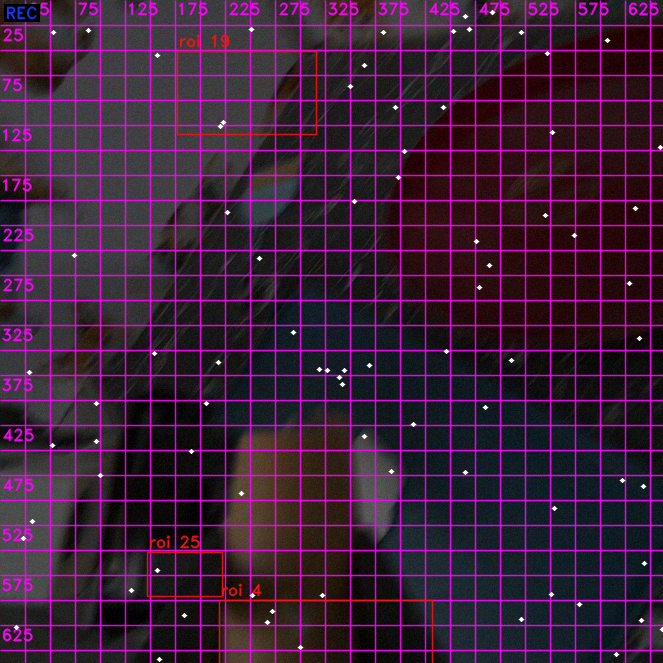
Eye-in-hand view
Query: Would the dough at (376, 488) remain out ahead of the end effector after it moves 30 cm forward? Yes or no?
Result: No
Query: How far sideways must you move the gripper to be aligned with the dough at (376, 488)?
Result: 7.5 cm right
